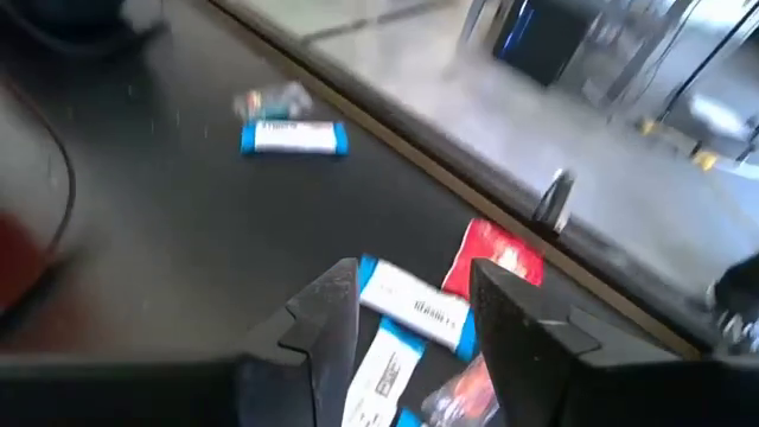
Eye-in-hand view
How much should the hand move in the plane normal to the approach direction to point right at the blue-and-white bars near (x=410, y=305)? right 13 millimetres; down 101 millimetres
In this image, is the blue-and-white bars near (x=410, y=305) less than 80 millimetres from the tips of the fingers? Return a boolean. false
